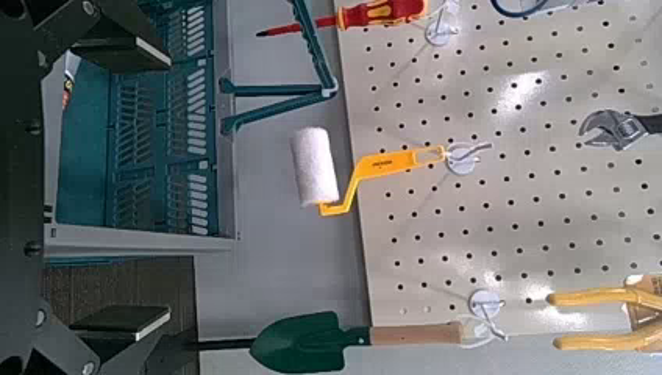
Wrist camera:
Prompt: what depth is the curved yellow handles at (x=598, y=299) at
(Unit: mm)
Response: 302 millimetres

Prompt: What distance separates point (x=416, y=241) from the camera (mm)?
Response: 422 millimetres

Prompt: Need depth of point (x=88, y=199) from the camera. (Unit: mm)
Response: 344 millimetres

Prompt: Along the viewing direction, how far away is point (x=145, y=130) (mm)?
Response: 368 millimetres

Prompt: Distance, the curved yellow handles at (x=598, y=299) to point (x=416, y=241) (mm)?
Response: 185 millimetres

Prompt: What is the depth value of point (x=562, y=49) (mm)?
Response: 417 millimetres

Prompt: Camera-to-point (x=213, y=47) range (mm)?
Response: 368 millimetres

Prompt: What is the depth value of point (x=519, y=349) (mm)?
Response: 410 millimetres

